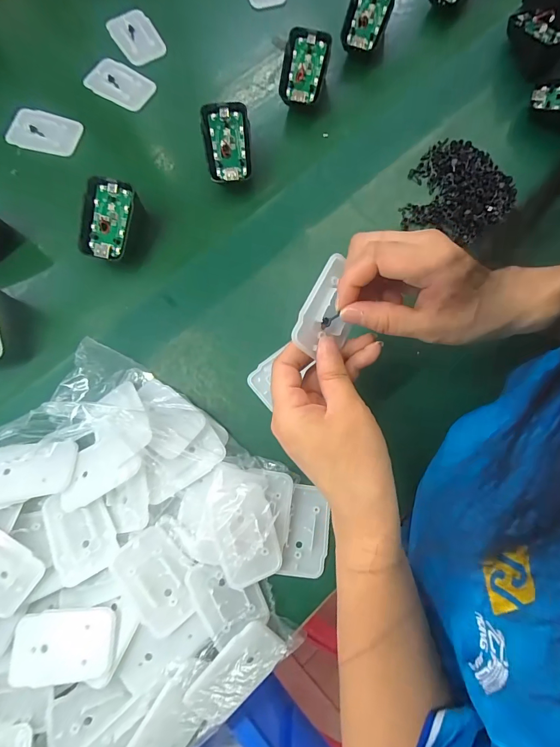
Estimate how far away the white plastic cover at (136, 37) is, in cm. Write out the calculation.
Edges: (122, 14), (153, 61)
Real span ≈ 6.2 cm
Span in the image = √((153 − 122)² + (61 − 14)²) = 56 px
Focal length ≈ 360 px
Depth = focal length × real span / span in the image = 360 × 6.2 / 56 = 39.9 cm
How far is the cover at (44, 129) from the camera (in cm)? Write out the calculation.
Edges: (10, 123), (79, 141)
Real span ≈ 7.3 cm
Span in the image = √((79 − 10)² + (141 − 123)²) = 71 px
Depth = focal length × real span / span in the image = 360 × 7.3 / 71 = 37.0 cm
